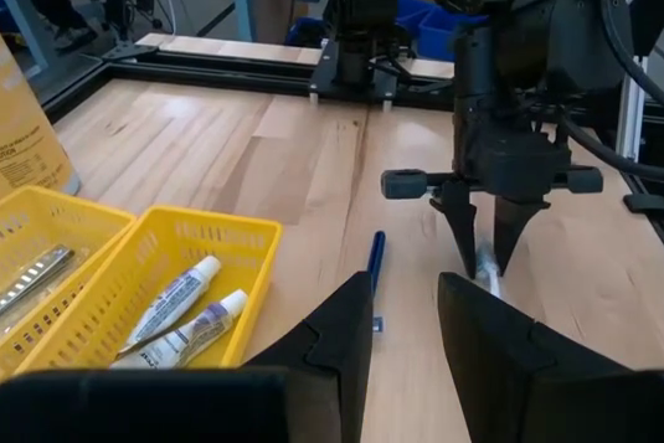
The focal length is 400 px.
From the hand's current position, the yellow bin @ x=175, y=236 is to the left.
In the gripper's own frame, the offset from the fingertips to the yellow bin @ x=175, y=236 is 17.5 cm to the left, 6.9 cm down and 21.5 cm forward.
